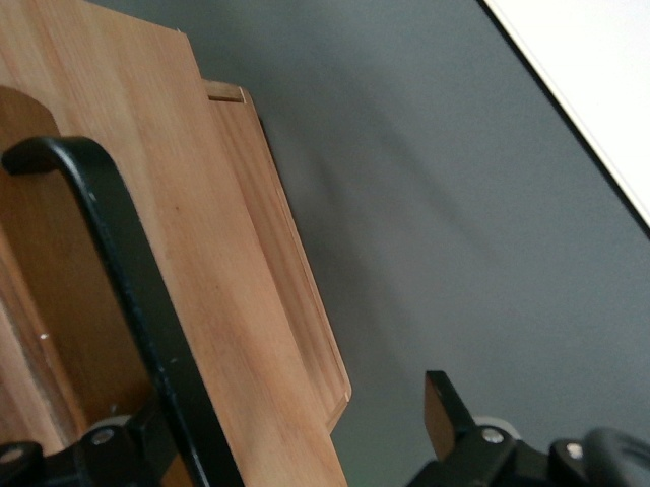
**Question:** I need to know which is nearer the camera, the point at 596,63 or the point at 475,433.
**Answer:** The closer one is the point at 475,433.

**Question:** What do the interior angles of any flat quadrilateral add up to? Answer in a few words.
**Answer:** 360 degrees

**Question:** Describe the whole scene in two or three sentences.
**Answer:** A light wooden panel, looking like a cabinet door or drawer front, fills the left side of the tilted view, with a dark curved handle in front of it. Behind it is a plain grey surface, with a bright white area edged in black at the upper right. Black mechanical parts with screws show along the bottom edge.

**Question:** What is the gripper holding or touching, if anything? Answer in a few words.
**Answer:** Nothing that can be clearly seen

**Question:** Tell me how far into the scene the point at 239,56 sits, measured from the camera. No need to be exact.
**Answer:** Looks like 39 cm.

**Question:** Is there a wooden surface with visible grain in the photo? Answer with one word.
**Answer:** Yes

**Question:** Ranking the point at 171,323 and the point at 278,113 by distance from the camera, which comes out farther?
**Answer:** The point at 278,113 is the farther one.

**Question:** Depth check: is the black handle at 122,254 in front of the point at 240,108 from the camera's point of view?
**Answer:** Yes

